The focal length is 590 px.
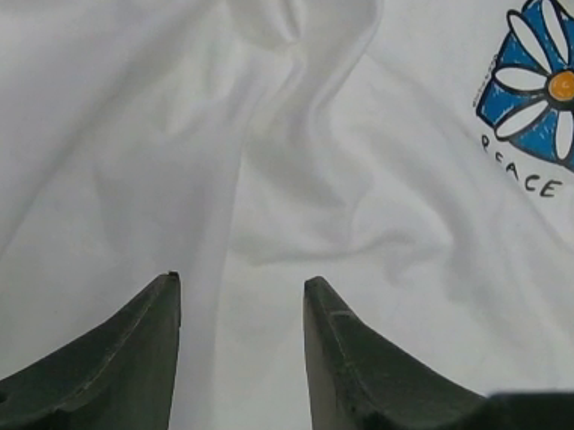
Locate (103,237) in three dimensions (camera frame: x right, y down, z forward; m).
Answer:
(-0.061, 0.007, 0.194)

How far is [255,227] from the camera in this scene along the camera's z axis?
0.22 m

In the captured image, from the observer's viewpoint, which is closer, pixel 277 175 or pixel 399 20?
pixel 277 175

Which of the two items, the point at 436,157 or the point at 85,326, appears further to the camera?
the point at 436,157

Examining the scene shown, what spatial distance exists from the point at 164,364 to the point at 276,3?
0.424 ft

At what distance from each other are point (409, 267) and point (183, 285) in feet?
0.33

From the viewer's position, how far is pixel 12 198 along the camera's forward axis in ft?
0.57

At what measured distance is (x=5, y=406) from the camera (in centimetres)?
6.9

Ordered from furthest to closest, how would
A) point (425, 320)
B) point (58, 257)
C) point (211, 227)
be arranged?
1. point (425, 320)
2. point (211, 227)
3. point (58, 257)

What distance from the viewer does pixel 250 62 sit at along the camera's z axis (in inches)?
8.05

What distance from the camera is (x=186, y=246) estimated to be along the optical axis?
206mm

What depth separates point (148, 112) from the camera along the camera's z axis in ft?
0.63

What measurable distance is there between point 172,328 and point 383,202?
0.13m

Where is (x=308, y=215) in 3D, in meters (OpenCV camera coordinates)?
(0.008, 0.000, 0.226)

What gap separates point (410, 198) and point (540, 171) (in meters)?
0.08

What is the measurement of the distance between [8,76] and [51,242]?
0.05 meters

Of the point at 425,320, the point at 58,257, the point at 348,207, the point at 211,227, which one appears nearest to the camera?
the point at 58,257

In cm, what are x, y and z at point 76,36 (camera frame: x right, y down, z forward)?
(-6.6, -5.5, 18.0)

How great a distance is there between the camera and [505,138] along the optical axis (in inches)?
10.74

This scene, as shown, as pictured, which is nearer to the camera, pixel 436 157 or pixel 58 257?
pixel 58 257

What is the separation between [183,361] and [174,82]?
0.320 ft

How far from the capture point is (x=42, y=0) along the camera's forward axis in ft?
0.58

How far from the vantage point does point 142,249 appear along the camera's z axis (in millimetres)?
199
